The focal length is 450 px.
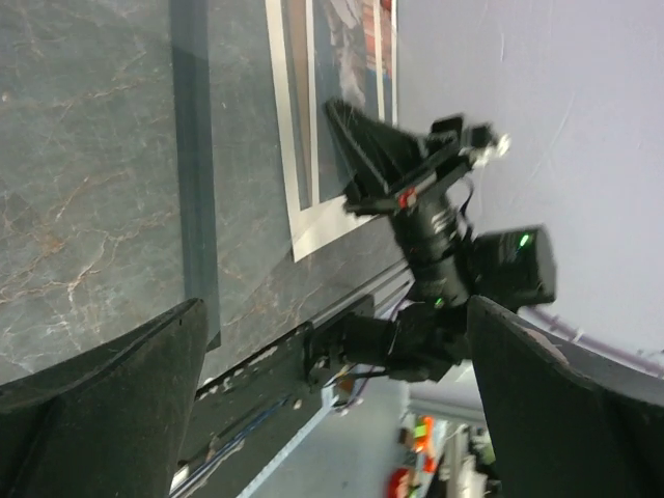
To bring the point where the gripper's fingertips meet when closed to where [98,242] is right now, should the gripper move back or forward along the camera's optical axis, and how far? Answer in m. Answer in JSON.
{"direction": "forward", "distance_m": 0.125}

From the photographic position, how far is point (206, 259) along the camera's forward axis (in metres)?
0.361

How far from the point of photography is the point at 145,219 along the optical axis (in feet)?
1.001

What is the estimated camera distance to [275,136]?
0.440 m

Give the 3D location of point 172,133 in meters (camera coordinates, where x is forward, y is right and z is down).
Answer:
(0.322, -0.114, -0.083)

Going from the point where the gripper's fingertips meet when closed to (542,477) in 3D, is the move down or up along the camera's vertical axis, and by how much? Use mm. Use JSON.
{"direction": "down", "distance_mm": 29}

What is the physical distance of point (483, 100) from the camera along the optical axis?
2.441 feet

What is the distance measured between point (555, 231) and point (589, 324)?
6.55 inches

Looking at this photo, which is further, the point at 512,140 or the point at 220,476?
the point at 512,140

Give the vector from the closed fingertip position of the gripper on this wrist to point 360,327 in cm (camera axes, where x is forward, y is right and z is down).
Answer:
(41.8, 3.5, 8.0)

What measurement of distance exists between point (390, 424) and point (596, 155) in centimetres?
56.8

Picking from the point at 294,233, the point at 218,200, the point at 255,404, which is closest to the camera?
the point at 218,200

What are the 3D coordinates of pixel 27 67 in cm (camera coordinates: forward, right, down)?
(23.3, -15.8, -9.4)

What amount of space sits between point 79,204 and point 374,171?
0.642 feet

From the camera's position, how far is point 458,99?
76.3 cm

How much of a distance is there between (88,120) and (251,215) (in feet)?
0.553

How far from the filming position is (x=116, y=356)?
94mm

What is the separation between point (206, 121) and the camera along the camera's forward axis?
35.4 centimetres

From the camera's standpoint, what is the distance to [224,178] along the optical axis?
1.233ft

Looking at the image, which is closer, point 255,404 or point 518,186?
point 255,404

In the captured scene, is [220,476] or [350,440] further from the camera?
[350,440]

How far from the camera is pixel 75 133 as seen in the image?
259 mm

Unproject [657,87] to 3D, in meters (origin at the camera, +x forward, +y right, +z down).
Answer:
(0.640, 0.475, -0.236)

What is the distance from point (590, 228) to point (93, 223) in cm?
71.3

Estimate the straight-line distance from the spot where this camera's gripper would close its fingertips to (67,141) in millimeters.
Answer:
200

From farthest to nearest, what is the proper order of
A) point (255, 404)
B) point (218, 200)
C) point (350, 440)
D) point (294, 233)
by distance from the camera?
point (350, 440) > point (294, 233) > point (255, 404) > point (218, 200)

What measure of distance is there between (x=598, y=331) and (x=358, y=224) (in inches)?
17.98
